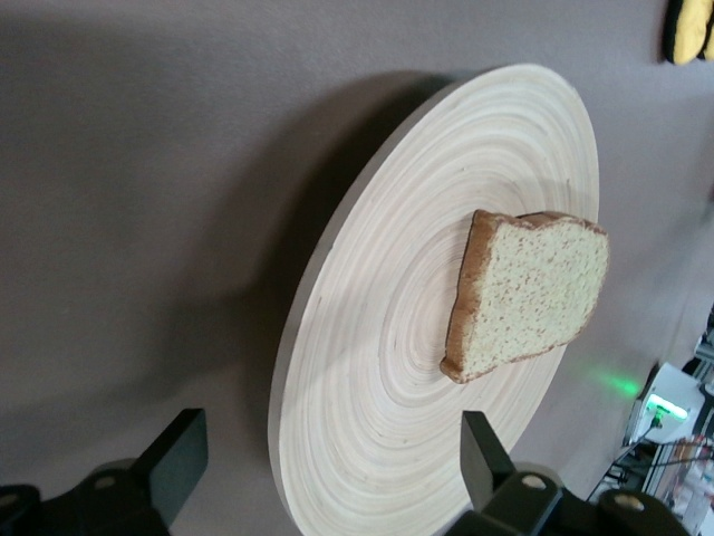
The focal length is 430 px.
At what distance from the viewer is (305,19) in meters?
0.17

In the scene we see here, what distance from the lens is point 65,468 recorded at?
162 millimetres

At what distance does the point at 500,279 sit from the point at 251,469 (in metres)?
0.19

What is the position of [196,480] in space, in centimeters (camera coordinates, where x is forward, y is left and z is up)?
(14.4, 5.5, -7.0)

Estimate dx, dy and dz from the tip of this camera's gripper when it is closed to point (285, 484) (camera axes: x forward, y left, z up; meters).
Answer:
(0.020, 0.022, -0.028)

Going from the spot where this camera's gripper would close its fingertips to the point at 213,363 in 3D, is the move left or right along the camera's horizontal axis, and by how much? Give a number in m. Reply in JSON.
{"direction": "left", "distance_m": 0.056}

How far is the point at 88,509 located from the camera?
9.7cm

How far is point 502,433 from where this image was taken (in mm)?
368

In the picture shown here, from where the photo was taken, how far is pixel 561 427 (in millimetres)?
630

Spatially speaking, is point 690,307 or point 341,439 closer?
point 341,439

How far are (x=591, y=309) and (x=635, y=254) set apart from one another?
0.32 meters

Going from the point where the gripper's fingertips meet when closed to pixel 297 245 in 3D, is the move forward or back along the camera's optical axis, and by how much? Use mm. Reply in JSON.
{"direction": "forward", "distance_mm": 42}

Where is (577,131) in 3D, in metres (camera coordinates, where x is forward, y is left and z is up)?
(0.285, -0.144, 0.094)

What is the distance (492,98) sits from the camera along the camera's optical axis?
8.31 inches

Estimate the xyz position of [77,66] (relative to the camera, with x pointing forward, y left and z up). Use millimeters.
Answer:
(129, 85, 62)

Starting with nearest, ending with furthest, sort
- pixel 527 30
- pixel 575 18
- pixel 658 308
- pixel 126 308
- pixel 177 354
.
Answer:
1. pixel 126 308
2. pixel 177 354
3. pixel 527 30
4. pixel 575 18
5. pixel 658 308

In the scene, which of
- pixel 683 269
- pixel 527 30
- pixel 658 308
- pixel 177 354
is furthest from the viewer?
pixel 683 269

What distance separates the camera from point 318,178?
20.3 cm

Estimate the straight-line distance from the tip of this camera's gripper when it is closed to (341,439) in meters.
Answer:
0.07

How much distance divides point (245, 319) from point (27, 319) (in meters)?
0.08

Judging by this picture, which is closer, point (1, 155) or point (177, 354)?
point (1, 155)

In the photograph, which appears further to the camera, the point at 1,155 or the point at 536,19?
the point at 536,19

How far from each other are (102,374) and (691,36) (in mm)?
589

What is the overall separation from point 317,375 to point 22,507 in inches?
4.51

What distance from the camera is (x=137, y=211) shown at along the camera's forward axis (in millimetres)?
152

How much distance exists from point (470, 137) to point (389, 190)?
0.209ft

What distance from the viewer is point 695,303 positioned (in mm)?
1216
